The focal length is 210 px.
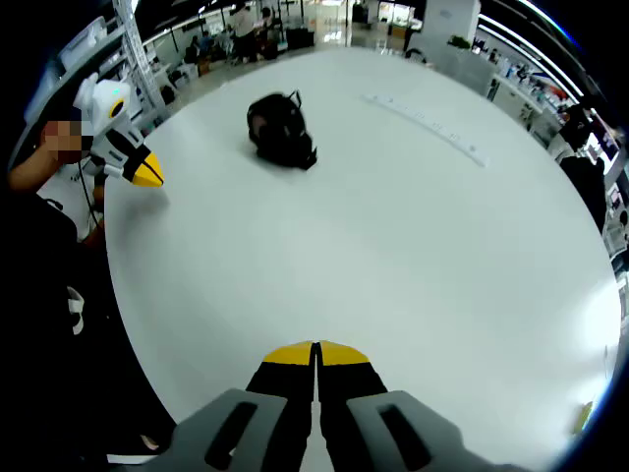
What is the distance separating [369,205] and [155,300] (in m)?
0.286

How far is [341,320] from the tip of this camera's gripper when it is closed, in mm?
56

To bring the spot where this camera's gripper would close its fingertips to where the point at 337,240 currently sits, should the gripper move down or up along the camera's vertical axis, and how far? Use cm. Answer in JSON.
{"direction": "up", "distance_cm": 6.4}

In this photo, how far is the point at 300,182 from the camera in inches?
9.89

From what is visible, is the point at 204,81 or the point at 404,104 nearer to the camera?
the point at 404,104

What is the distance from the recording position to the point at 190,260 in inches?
8.42

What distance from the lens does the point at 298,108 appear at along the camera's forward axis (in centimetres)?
21.1

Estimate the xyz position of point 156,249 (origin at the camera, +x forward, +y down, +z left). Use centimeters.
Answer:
(22.4, 0.9, 22.5)

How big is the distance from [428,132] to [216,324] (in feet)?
1.380

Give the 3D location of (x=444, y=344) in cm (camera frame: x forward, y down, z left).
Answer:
(15.8, 10.0, -12.3)

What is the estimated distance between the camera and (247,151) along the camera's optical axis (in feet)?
0.949

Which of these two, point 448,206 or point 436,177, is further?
point 436,177

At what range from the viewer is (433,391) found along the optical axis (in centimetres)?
13.7

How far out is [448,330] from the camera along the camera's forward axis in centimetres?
16.4

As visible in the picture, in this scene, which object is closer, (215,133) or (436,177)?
(436,177)

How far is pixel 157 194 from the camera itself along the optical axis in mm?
274

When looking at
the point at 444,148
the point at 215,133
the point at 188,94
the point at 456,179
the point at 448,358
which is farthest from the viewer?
the point at 188,94

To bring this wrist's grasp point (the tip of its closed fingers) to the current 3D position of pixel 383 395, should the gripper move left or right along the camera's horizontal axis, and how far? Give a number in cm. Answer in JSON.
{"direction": "right", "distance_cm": 1.8}

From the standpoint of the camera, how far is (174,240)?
22.8cm

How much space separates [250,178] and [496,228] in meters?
0.350

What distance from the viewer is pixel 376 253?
8.08 inches

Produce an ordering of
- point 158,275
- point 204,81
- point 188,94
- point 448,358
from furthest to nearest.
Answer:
point 204,81 > point 188,94 > point 158,275 > point 448,358

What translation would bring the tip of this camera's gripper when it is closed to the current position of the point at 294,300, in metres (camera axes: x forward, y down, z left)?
(0.064, -0.008, 0.027)

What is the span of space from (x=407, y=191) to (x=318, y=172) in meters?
0.115

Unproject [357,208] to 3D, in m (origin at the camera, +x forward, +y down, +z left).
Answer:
(0.229, -0.038, -0.043)

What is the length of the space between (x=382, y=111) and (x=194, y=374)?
1.595ft
